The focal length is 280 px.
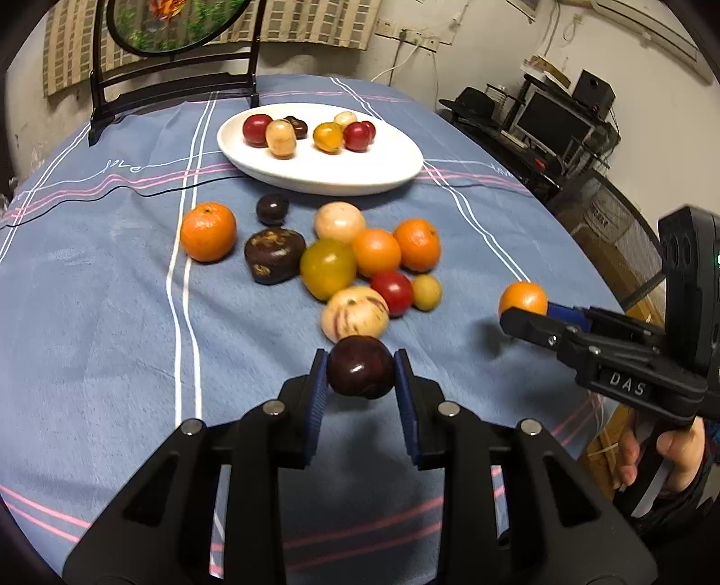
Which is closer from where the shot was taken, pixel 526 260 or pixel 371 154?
pixel 526 260

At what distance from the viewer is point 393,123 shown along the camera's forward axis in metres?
0.447

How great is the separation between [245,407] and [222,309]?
0.223 feet

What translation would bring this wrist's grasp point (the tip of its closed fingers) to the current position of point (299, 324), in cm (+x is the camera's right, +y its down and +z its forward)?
(-4.0, -0.9, 4.8)

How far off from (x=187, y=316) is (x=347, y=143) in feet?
0.953

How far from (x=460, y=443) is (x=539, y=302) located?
0.450 feet

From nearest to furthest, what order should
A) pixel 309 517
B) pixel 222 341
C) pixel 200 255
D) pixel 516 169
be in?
pixel 309 517
pixel 222 341
pixel 200 255
pixel 516 169

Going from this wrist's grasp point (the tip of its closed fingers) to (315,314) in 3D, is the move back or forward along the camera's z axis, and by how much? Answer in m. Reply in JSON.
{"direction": "forward", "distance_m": 0.055}

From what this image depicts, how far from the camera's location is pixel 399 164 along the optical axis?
1.098ft

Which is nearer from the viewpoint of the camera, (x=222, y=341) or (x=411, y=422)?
(x=411, y=422)

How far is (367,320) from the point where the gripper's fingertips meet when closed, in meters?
0.032

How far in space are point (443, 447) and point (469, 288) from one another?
0.192 meters

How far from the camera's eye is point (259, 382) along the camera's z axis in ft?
0.481

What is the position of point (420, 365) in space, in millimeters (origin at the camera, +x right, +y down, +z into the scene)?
(41, 54, 179)

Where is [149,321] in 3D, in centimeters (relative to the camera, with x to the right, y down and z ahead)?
(-14.5, 2.5, 15.0)

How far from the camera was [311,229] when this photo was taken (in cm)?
24.0

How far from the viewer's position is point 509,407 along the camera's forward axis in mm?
169

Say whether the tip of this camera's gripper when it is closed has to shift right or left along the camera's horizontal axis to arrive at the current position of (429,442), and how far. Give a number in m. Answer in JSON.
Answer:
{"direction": "right", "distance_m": 0.020}

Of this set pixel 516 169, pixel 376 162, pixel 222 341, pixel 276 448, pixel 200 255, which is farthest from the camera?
pixel 516 169

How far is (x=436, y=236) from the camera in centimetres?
22.4

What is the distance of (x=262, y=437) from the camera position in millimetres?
63

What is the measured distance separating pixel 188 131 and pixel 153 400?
1.250 ft

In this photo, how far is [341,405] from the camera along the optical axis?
150 mm

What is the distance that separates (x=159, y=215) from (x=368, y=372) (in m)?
0.243

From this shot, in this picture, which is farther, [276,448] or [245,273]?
[245,273]

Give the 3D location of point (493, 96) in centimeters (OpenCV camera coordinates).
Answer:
(74.6, -105.0, 114.1)

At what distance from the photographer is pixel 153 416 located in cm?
11.3
